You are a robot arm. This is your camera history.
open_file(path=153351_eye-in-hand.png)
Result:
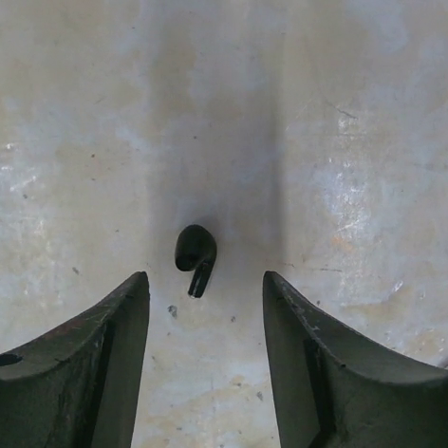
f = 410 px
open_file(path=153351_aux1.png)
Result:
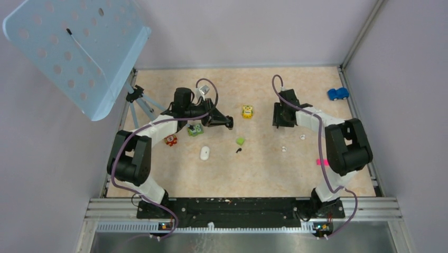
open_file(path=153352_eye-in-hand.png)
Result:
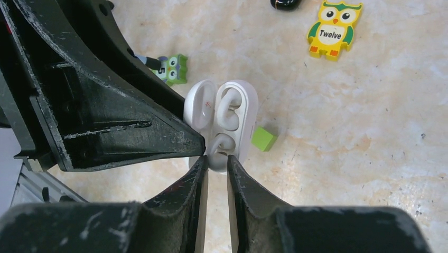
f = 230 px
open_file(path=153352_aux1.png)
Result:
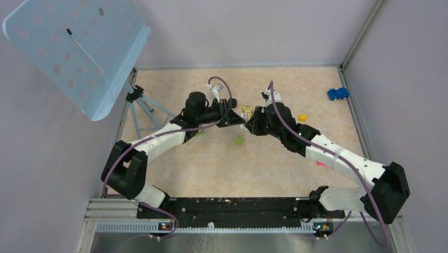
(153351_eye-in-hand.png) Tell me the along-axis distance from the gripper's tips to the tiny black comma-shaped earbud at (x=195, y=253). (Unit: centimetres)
1.2 centimeters.
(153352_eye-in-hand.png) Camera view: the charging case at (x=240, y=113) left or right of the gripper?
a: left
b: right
b
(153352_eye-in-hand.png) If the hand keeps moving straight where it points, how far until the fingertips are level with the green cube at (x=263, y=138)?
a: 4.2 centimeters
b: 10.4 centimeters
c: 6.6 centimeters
b
